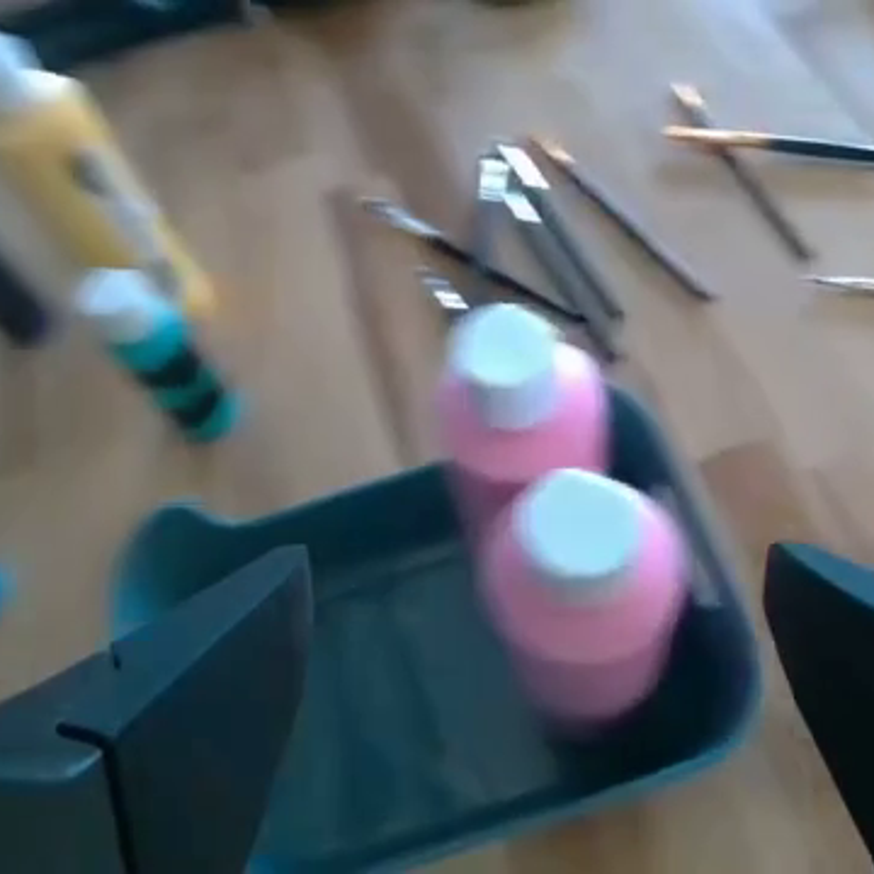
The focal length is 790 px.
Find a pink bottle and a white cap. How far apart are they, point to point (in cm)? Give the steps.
Pink bottle: pixel (525, 401), depth ≈ 20.0 cm
White cap: pixel (503, 343), depth ≈ 20.0 cm
Difference across the image ≈ 1.6 cm
Depth difference = 20.0 - 20.0 = 0.0 cm
Straight-line distance = sqrt(difference across the image^2 + depth difference^2) = sqrt(1.6^2 + 0.0^2) = 1.6 cm
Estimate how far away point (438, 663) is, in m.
0.33
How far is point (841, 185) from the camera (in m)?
0.43
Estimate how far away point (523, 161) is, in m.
0.47
